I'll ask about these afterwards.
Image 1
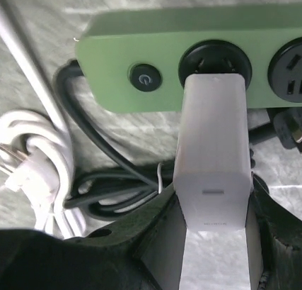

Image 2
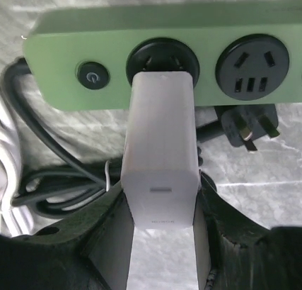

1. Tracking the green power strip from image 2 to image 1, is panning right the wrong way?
No.
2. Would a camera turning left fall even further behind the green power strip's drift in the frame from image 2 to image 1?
Yes.
